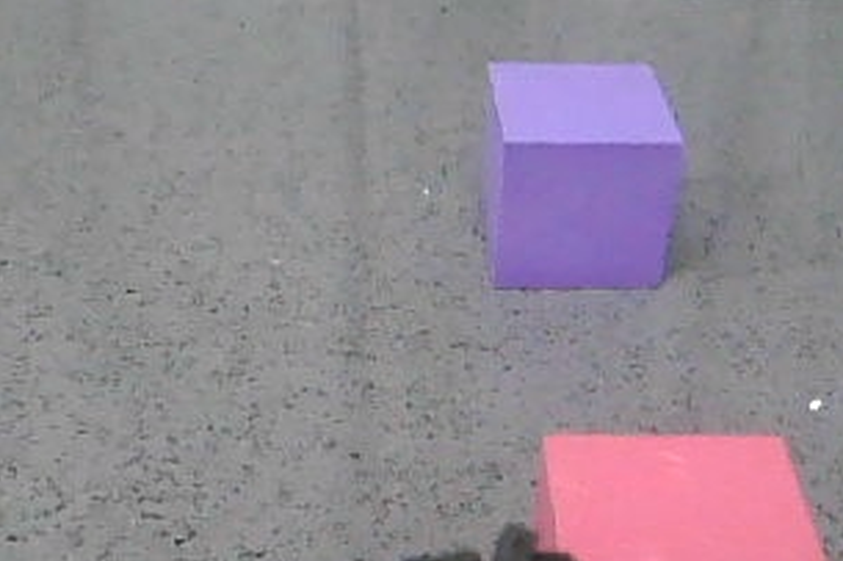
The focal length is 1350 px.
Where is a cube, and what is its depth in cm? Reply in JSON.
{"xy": [581, 142], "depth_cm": 44.8}
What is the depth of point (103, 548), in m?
0.372
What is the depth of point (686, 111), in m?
0.599
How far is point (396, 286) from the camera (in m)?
0.480
